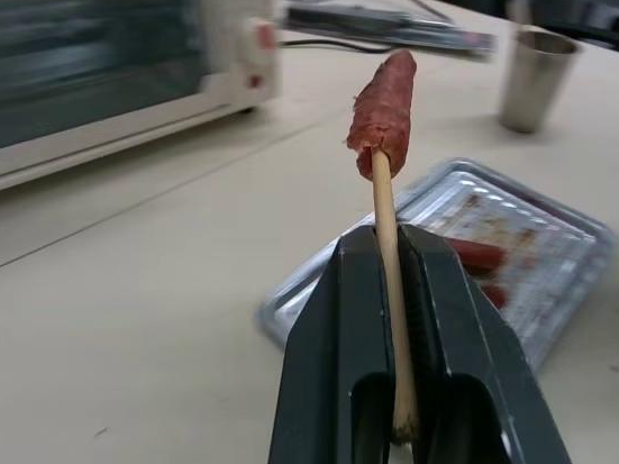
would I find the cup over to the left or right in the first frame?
right
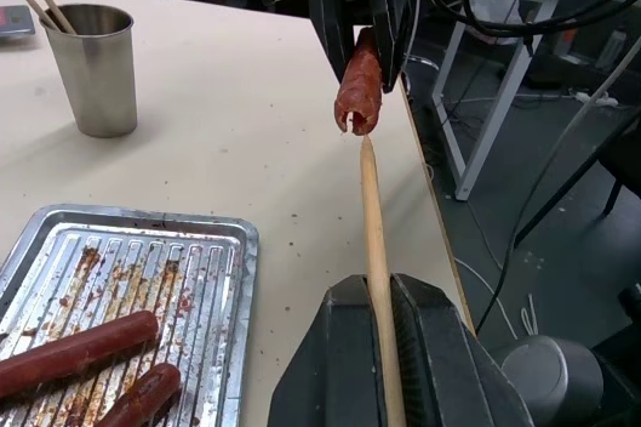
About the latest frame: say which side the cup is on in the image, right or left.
left
